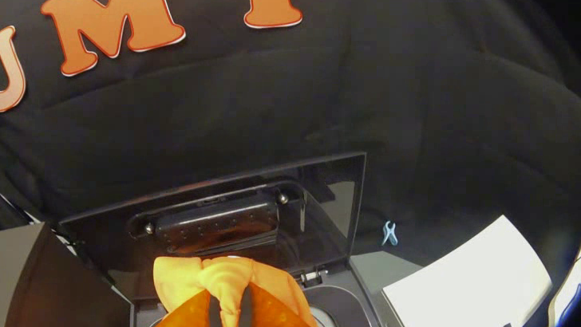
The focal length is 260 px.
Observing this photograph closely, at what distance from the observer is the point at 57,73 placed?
45.7cm

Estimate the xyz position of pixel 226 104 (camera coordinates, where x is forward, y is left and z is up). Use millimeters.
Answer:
(720, 181, 202)

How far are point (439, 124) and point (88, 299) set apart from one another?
1163mm

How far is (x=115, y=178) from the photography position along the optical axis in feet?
2.382

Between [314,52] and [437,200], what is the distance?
35.01 inches

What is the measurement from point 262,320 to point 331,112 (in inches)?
32.02

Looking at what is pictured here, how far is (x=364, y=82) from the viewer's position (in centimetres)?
80.7

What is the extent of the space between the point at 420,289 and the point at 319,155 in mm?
627

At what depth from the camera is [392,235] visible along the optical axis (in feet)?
3.922

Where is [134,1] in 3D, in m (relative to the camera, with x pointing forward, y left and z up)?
(0.447, 0.365, 0.514)

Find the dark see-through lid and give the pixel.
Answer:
(263,206)

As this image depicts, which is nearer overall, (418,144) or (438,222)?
(418,144)

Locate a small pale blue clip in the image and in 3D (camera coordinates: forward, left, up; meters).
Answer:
(390, 232), at (1.193, -0.527, -0.381)

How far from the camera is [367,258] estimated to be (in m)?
1.254

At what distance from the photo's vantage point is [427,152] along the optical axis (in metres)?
0.949

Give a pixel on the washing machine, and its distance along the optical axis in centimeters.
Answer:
[352, 303], 35.2 centimeters

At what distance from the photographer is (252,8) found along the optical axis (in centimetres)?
58.3

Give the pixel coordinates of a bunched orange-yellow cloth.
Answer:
[207,279]

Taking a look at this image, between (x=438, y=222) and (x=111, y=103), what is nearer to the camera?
(x=111, y=103)

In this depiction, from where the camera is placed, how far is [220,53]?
63.2cm

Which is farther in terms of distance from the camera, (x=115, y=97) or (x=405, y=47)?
(x=405, y=47)
